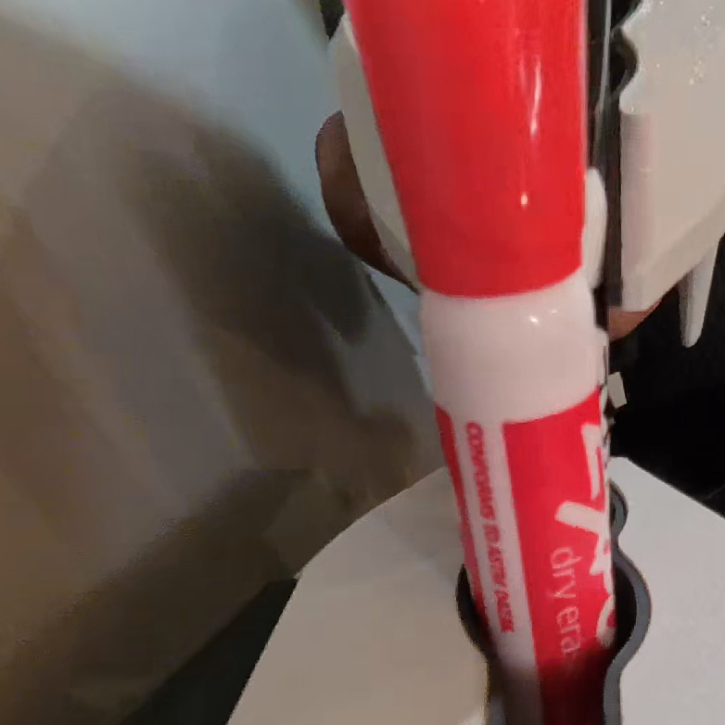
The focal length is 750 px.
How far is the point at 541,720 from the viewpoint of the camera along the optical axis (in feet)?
0.272

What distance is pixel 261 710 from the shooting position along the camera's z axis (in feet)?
0.255

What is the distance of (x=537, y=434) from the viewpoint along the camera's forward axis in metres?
0.069

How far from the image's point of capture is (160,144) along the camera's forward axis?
6.74 inches

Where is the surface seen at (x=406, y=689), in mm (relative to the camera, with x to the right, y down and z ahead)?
(5, 35, 76)

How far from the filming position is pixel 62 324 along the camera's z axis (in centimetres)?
13.5

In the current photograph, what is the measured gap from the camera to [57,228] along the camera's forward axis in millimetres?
142

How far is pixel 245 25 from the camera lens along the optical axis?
0.708 ft

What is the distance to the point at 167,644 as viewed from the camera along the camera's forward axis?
0.412 ft

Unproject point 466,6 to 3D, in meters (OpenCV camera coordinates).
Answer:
(0.009, -0.024, 0.057)

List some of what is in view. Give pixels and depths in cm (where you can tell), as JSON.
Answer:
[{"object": "red marker", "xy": [497, 221], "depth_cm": 6.2}, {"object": "black marker", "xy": [598, 9]}]
